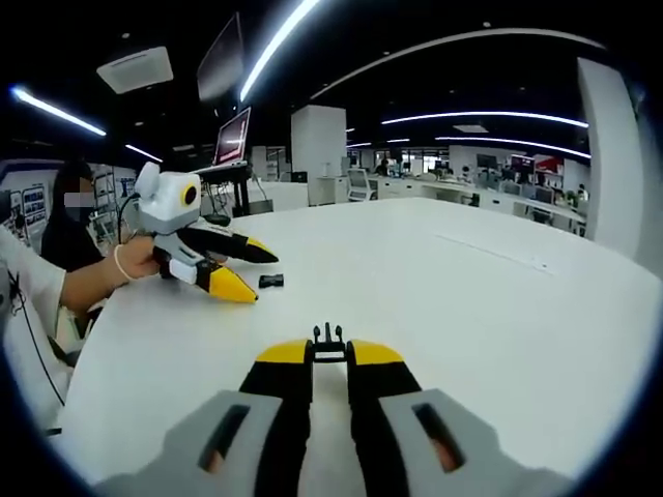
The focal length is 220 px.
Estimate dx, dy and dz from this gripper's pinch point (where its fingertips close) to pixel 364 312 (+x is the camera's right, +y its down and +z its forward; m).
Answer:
(0.019, 0.004, 0.065)

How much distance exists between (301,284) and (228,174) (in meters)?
0.878

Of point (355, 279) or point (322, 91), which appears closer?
point (355, 279)

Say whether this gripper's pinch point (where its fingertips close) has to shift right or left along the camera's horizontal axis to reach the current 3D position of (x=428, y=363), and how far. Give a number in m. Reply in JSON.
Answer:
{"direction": "right", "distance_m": 0.058}

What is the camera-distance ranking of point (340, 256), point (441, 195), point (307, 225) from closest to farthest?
point (340, 256) < point (307, 225) < point (441, 195)

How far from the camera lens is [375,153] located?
5.461m

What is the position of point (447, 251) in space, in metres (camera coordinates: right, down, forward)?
(0.196, 0.005, 0.330)

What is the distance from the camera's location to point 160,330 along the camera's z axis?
152mm

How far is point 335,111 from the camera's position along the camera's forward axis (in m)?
4.583

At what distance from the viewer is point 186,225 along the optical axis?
0.230m

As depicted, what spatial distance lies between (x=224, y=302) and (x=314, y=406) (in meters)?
0.150

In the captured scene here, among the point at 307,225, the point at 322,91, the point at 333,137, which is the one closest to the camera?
the point at 307,225

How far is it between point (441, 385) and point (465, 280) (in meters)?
0.166

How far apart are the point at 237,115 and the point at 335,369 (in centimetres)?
109.0

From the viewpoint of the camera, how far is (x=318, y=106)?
4411 mm

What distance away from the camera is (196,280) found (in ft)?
0.632

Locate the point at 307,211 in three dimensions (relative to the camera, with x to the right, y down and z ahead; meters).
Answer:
(-0.075, -0.115, 0.686)

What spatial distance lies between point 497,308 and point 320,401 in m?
0.195

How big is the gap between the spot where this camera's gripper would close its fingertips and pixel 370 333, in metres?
0.044

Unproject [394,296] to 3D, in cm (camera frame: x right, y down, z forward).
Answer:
(6.5, 5.0, 21.3)

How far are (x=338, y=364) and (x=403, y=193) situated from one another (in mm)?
3136

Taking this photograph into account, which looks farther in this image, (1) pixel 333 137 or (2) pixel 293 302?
(1) pixel 333 137

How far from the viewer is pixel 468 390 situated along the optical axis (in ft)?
0.323

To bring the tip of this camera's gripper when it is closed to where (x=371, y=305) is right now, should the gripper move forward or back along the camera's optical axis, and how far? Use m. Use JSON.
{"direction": "forward", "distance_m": 0.074}

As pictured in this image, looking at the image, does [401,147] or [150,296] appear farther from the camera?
[401,147]

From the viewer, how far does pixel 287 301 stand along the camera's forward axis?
0.211 meters

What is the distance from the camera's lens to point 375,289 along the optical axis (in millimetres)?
230
